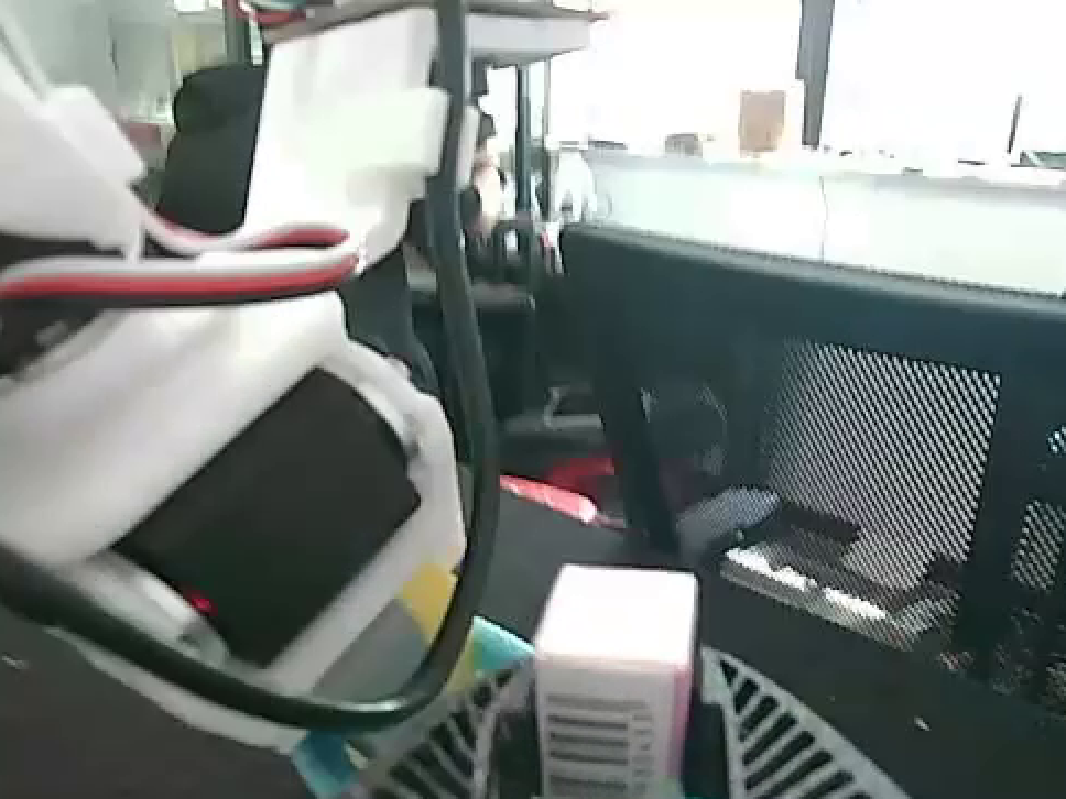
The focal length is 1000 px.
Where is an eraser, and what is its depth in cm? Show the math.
Location: (611, 771)
Opposite edges: (541, 773), (681, 784)
Apparent size = √((681 - 541)² + (784 - 773)²) = 140 px
True size ≈ 1.7 cm
Depth = focal length × true size / apparent size = 1000 × 1.7 / 140 = 12.1 cm
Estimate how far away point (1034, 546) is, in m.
0.479
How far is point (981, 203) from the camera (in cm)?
217.1
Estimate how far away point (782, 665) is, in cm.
47.3
